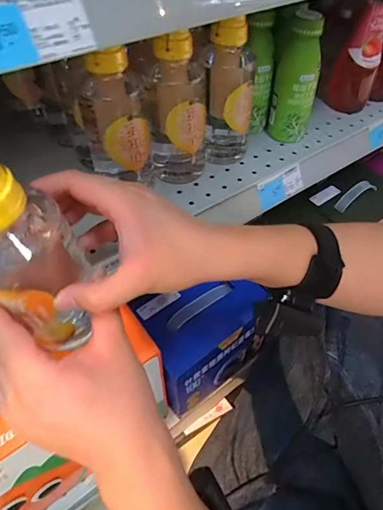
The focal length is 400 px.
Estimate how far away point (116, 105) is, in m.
0.392
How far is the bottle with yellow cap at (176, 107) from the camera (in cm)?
45.2
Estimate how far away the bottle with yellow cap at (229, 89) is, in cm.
48.4
